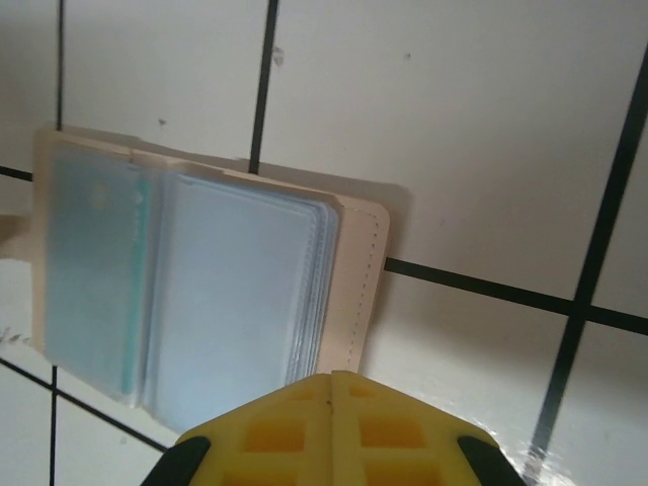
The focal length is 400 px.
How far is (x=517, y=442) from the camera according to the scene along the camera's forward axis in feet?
0.354

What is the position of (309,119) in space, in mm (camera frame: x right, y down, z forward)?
(-4, -39, 121)

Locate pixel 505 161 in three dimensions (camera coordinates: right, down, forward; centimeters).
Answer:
(4.6, -2.2, 10.1)

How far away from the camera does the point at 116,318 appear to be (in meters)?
0.156

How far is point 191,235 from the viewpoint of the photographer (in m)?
0.136

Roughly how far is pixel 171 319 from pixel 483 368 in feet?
0.345

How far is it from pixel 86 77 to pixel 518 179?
0.163 m

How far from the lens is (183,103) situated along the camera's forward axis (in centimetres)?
14.0

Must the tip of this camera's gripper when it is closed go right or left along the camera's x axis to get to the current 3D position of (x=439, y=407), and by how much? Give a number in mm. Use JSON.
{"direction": "right", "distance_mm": 32}

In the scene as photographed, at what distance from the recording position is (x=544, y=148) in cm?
9.7

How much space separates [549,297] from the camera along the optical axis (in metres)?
0.100

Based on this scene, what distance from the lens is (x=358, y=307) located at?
0.122m

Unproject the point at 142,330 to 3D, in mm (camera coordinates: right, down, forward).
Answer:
(-69, 32, 151)

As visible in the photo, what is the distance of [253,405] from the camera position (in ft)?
0.243

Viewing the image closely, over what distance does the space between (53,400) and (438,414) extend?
203mm

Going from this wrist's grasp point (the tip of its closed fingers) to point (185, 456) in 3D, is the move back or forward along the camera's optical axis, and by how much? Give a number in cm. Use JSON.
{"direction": "back", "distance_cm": 3.4}

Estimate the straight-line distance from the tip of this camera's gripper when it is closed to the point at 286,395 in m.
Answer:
0.018

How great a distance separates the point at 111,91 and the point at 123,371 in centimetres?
10.9

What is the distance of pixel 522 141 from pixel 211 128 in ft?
0.317

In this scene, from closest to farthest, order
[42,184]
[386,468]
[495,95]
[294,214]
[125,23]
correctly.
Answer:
[386,468] < [495,95] < [294,214] < [125,23] < [42,184]

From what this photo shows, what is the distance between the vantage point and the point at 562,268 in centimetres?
9.8

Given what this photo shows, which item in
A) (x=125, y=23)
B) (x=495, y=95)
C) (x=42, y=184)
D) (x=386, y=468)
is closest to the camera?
(x=386, y=468)

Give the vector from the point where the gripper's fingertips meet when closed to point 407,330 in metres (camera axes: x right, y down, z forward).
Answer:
(0.022, -0.010, 0.024)

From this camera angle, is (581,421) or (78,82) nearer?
(581,421)

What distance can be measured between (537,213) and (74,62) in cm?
17.8

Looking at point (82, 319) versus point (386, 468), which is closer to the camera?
point (386, 468)
